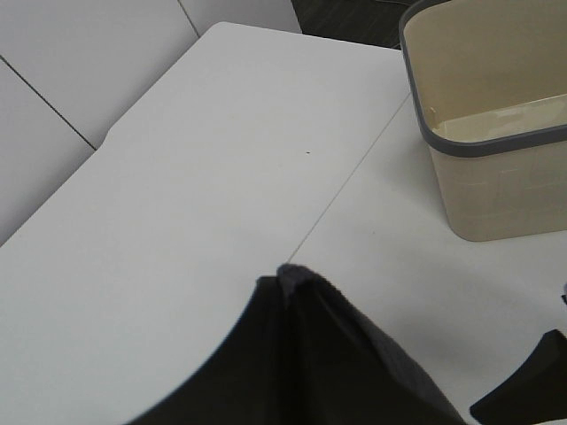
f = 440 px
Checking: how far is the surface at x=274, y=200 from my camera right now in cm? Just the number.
71.0
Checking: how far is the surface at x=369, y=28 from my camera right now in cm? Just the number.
212.0
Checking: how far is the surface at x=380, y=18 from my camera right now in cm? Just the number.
213.5
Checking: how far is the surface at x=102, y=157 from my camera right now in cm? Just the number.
94.1
